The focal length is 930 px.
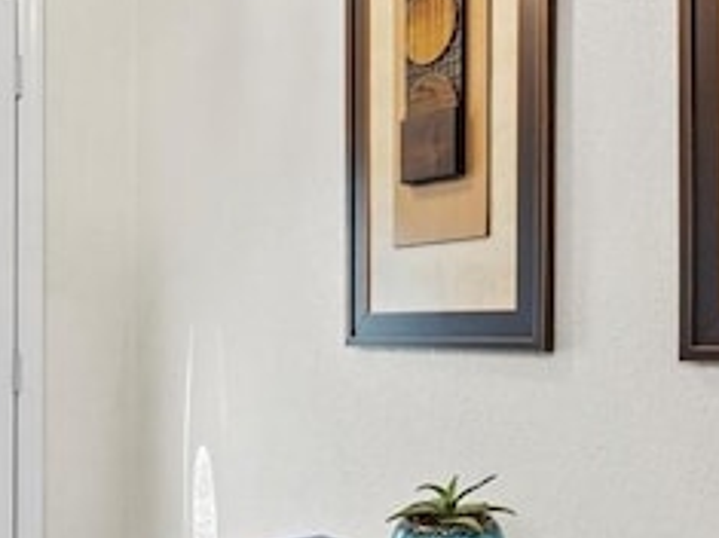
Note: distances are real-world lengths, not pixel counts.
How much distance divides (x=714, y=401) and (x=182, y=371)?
177cm

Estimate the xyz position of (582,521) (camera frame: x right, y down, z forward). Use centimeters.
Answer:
(37, 42, 148)

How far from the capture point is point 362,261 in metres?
1.98

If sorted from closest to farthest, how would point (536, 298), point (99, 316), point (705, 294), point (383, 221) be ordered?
point (705, 294)
point (536, 298)
point (383, 221)
point (99, 316)

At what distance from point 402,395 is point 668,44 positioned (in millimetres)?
852

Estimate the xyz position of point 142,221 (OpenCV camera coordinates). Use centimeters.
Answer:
(-67, -14, 302)

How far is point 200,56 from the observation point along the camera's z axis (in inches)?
106

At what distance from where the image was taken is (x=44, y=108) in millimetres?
2897

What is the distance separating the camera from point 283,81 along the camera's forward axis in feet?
7.64

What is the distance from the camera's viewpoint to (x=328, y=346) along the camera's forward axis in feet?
6.90

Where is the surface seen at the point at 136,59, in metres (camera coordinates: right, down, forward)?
(-0.70, -0.65, 3.08)

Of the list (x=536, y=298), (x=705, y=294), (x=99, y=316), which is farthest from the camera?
(x=99, y=316)

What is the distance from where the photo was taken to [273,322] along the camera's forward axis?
2320 millimetres

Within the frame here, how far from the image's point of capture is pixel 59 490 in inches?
113

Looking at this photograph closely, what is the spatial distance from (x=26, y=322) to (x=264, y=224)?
900 millimetres

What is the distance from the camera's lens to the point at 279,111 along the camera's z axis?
7.66 feet

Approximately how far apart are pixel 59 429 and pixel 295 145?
1.24 meters

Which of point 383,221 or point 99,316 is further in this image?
point 99,316

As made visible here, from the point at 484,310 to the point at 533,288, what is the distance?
0.14 meters

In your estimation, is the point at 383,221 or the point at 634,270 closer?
the point at 634,270

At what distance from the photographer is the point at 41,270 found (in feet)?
9.36

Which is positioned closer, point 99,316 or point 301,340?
point 301,340

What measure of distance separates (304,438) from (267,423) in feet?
0.59
